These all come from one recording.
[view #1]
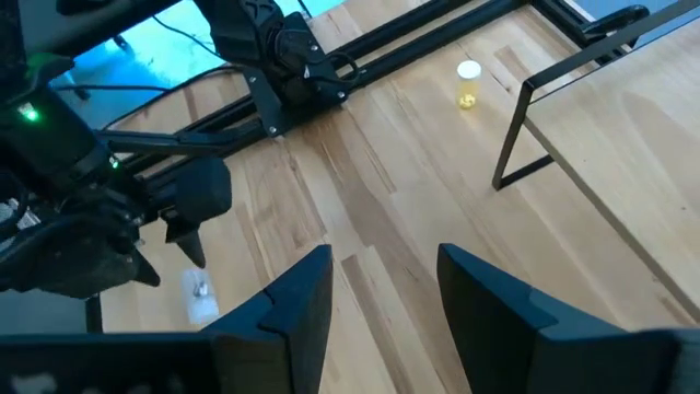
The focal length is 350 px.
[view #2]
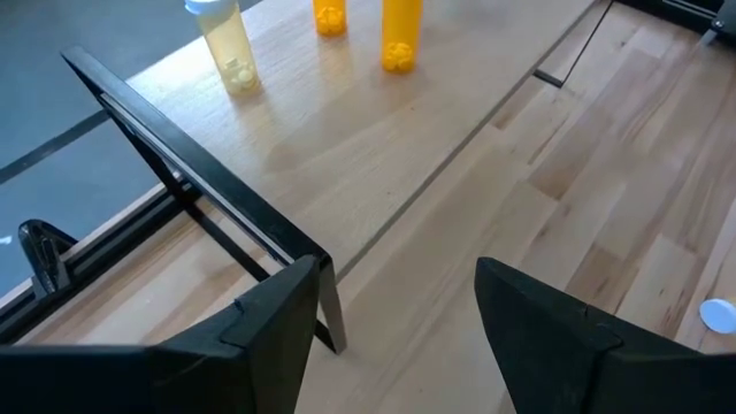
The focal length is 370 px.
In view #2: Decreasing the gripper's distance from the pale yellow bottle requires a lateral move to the left.
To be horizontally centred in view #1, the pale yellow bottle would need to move left.
